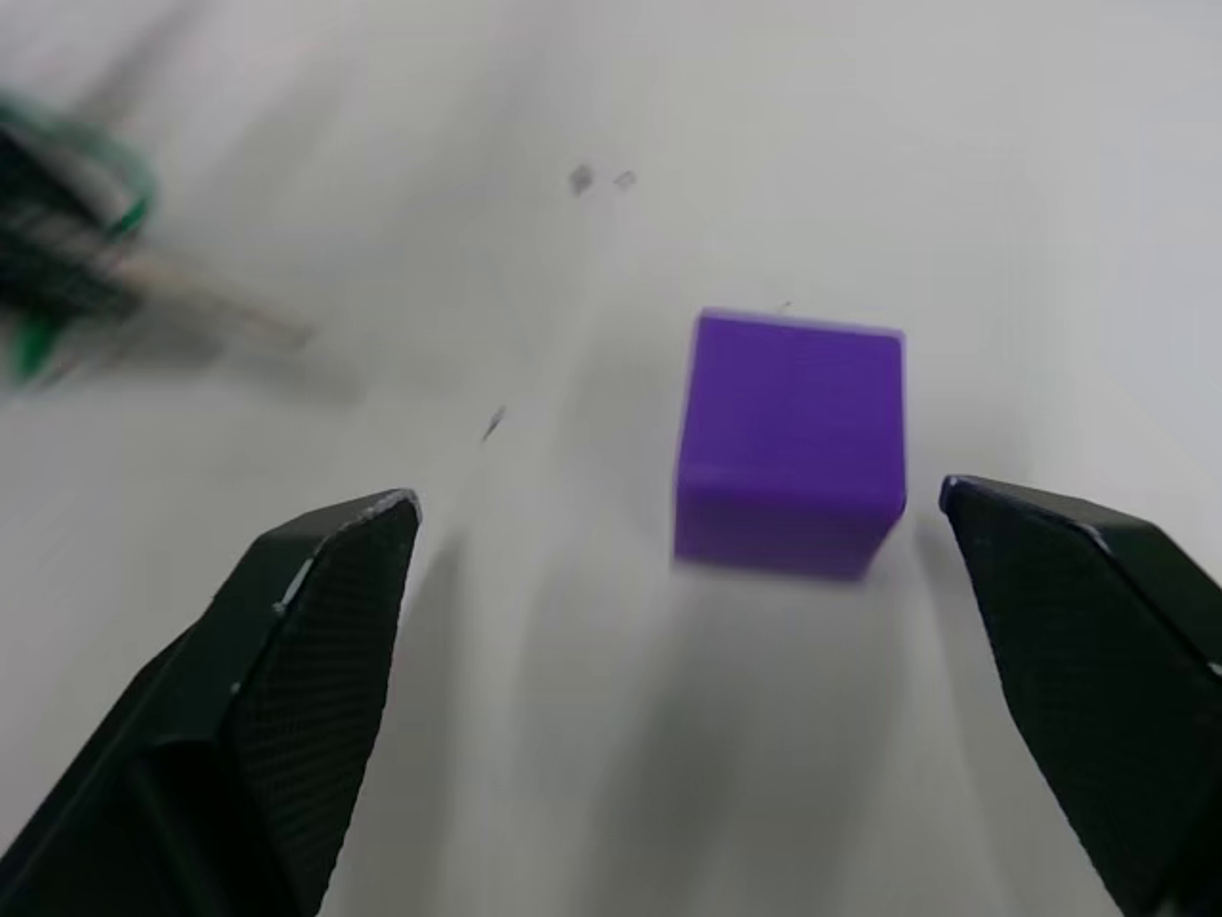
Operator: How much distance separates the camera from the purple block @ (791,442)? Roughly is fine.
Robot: 9 cm.
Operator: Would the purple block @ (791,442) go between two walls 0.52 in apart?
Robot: No.
